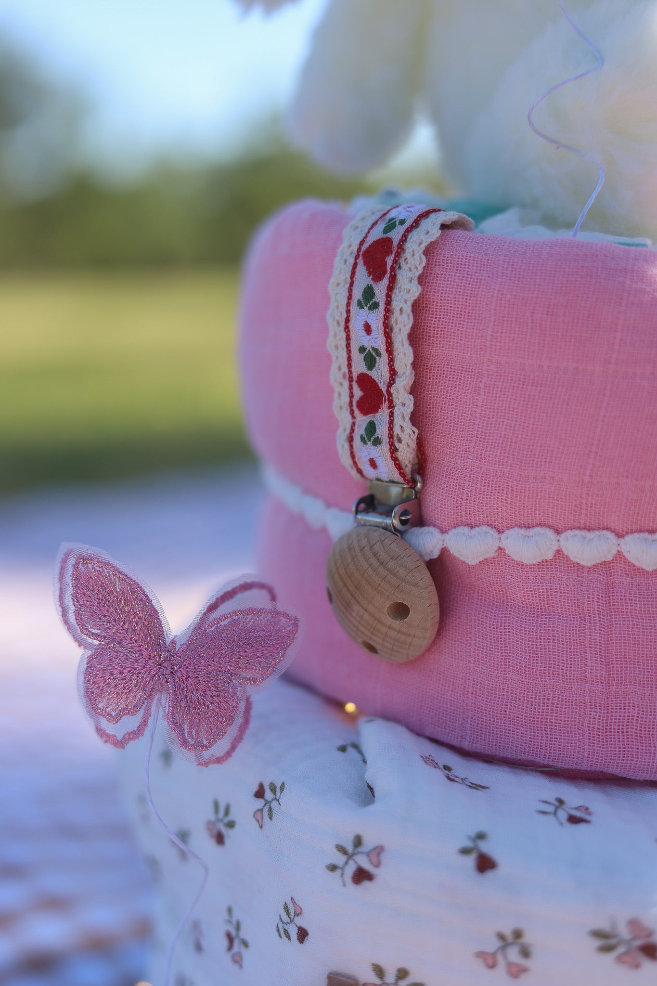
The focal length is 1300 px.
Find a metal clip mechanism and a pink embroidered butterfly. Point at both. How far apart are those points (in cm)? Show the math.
Metal clip mechanism: pixel (389, 506), depth ≈ 33.2 cm
Pink embroidered butterfly: pixel (167, 661), depth ≈ 32.6 cm
Offset across the image ≈ 6.8 cm
Depth offset = 33.2 − 32.6 = 0.6 cm
Distance = √(offset across the image² + depth offset²) = √(6.8² + 0.6²) = 6.8 cm
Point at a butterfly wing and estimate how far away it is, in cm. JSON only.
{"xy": [111, 641], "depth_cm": 32.7}
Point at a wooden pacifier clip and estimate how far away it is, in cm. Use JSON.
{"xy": [381, 430], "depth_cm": 32.1}
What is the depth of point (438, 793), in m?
0.306
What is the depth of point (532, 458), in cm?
31.2
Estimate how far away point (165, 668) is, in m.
0.325
